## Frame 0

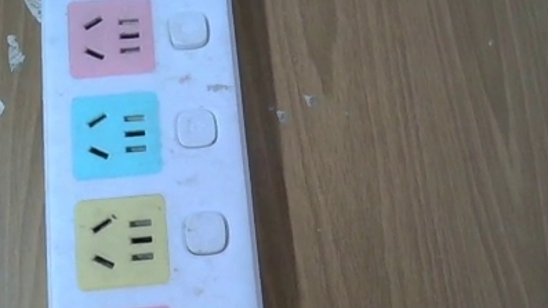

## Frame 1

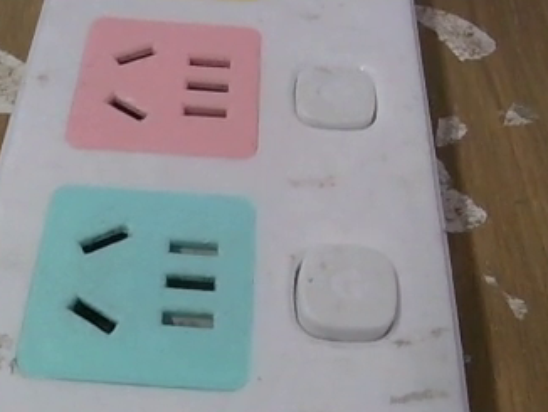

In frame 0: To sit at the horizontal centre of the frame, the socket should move right.
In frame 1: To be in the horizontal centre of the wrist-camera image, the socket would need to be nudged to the right.
